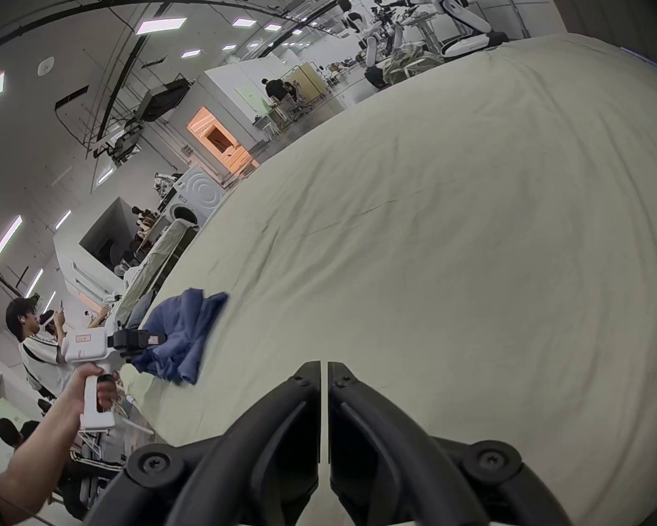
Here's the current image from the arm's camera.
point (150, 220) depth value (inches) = 100.7
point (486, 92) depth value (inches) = 12.6
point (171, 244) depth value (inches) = 67.0
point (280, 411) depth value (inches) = 2.7
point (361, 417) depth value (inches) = 2.6
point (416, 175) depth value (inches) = 11.4
